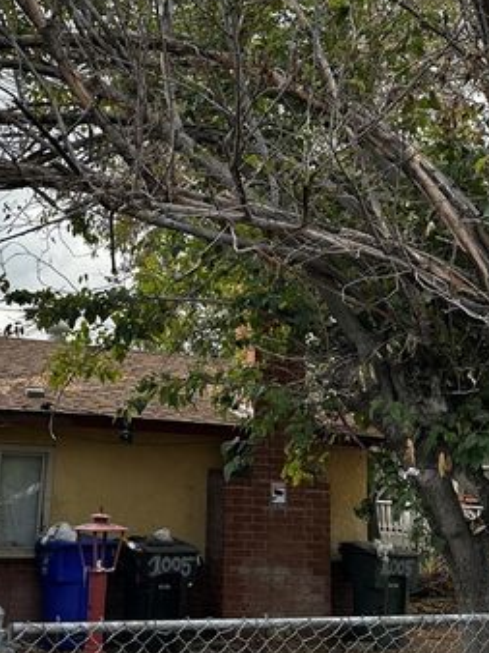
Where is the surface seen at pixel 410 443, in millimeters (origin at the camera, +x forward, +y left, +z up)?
(6464, -1101, -774)

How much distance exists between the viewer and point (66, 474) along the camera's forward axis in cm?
1140

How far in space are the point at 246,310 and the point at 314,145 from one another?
7.58 ft

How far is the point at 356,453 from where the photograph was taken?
43.3ft

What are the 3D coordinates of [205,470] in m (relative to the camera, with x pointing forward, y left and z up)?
(12.33, 0.51, -1.85)

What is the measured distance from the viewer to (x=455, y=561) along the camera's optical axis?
6.39 m

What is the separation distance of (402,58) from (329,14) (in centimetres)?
64

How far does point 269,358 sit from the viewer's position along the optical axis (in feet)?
25.9

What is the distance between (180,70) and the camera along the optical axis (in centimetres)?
603

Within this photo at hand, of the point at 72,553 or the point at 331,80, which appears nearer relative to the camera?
the point at 331,80

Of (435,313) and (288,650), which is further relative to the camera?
(288,650)

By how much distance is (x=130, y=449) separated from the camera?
11.8m

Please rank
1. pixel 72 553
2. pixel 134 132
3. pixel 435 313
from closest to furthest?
1. pixel 134 132
2. pixel 435 313
3. pixel 72 553

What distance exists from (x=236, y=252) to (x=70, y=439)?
20.4ft

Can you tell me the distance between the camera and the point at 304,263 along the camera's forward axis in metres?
5.81

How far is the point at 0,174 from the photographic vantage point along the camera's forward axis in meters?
5.39

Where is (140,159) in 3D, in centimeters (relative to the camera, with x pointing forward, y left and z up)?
(497, 55, 89)

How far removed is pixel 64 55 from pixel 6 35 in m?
0.48

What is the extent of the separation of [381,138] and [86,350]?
357 cm

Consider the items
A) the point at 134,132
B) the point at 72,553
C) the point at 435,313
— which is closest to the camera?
the point at 134,132

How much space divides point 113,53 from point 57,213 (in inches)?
39.9

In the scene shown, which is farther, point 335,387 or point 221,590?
point 221,590

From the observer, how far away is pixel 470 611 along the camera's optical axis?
6.23m
